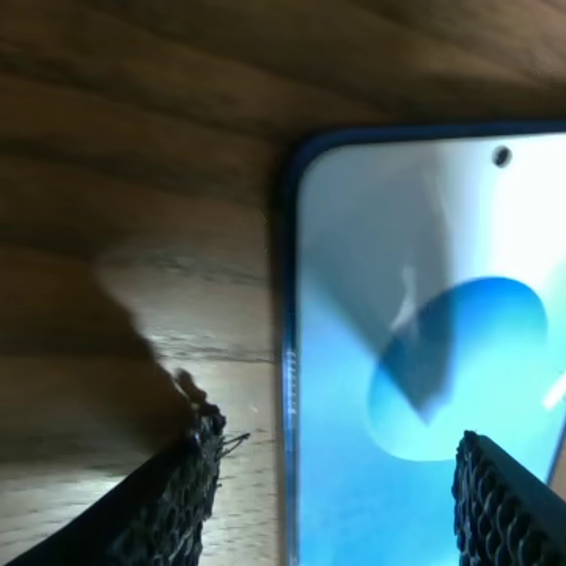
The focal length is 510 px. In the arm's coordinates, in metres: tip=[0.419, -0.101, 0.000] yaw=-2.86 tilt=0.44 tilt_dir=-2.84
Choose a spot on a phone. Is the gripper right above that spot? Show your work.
Phone: pixel (456, 222)
Going straight down, the gripper lands at: (317, 447)
Gap right in the image ≈ 0.026 m
Gap up in the image ≈ 0.042 m
Image right, in the arm's axes = (cos(yaw), sin(yaw)) = (cos(-2.86), sin(-2.86)) = (-0.961, -0.278)
Image up, in the arm's axes = (-sin(yaw), cos(yaw)) = (0.278, -0.961)
Move = gap right × image right + gap up × image up = 0.026 × (-0.961, -0.278) + 0.042 × (0.278, -0.961) = (-0.013, -0.048) m
Goal = tip + move = (0.419, -0.101) + (-0.013, -0.048) = (0.406, -0.149) m
Length of the move = √((-0.013)² + (-0.048)²) = 0.050 m
Lined up (within 0.02 m)? 0.050 ≥ 0.02, so no
